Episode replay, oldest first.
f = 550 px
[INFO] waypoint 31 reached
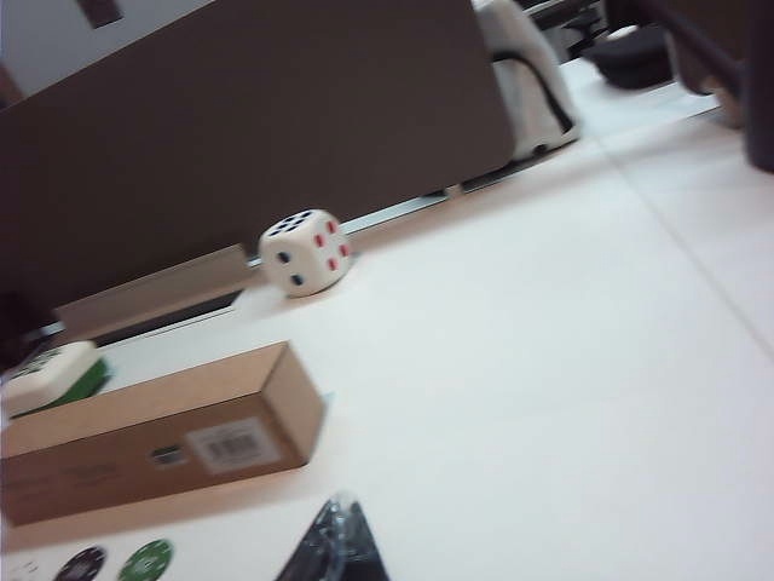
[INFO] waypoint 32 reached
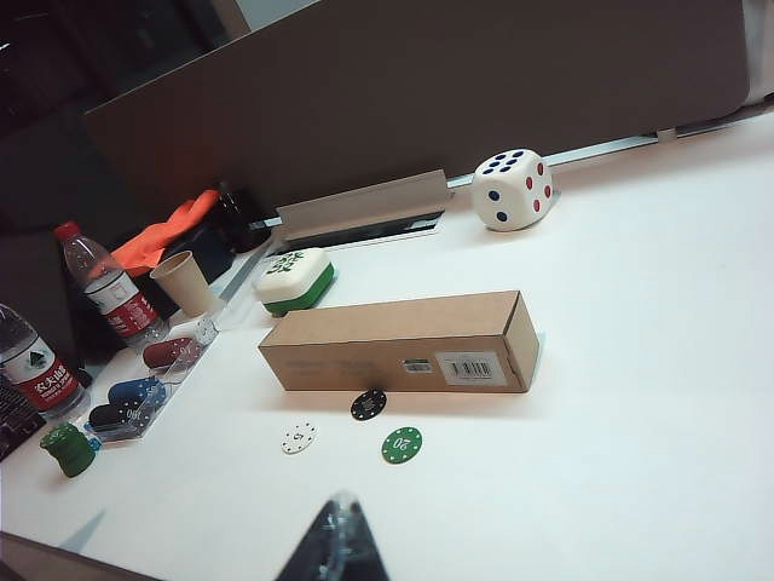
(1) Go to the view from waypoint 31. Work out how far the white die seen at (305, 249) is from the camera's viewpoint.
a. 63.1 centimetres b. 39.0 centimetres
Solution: a
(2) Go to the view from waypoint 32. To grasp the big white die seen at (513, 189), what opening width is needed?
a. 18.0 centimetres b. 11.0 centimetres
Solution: b
